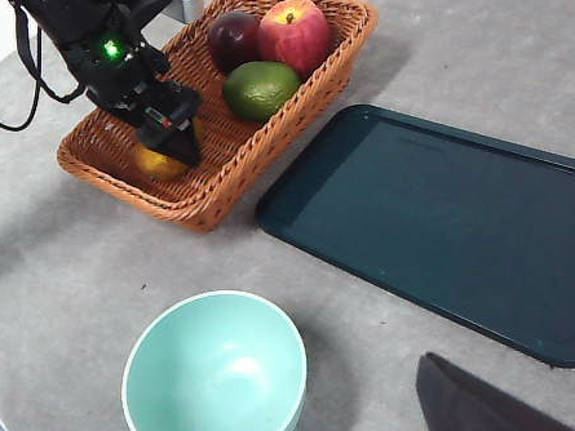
Q: how far are the fingertips from the green fruit? Round it.
around 43 centimetres
The basket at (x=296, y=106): still ahead of the fingertips after they advance 68 centimetres in the direction they face? Write 1 for yes and 0 for no.
0
By how much, and which way, is the flat dark tray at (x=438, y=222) off to the side of the gripper? Round it.
18 centimetres to the right
The golden fruit sideways from the fingers: how far? Round it.
4 centimetres to the left
Distance of the bowl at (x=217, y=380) from the gripper fingertips? Round it.
around 30 centimetres
what's the forward distance to the flat dark tray from the fingertips along the gripper's axis
Round it.
around 31 centimetres
